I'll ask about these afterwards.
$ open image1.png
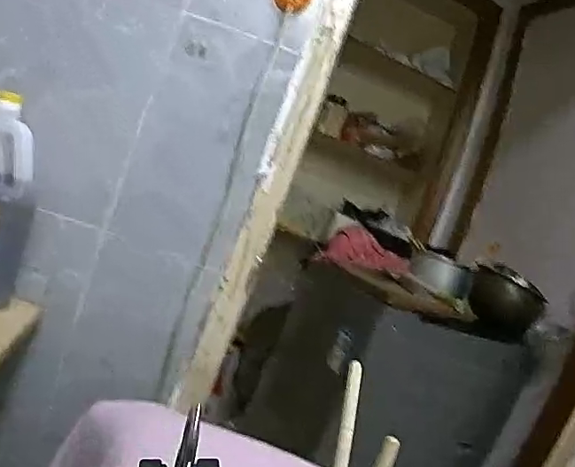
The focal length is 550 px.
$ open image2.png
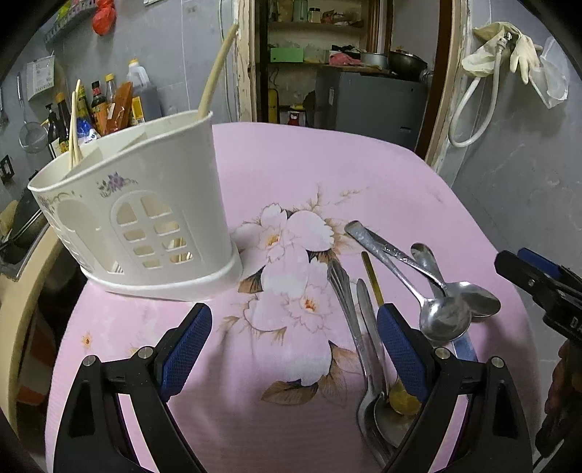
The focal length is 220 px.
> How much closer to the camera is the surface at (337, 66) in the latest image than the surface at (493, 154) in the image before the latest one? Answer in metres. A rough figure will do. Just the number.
1.1
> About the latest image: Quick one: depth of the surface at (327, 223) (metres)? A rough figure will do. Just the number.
0.2
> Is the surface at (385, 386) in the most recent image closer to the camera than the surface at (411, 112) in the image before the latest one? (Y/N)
Y.
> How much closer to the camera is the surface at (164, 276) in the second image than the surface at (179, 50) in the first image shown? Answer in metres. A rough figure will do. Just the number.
0.5
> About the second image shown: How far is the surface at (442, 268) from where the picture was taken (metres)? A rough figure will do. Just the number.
0.2
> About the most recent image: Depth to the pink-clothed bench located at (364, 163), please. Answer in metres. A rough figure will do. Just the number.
0.3
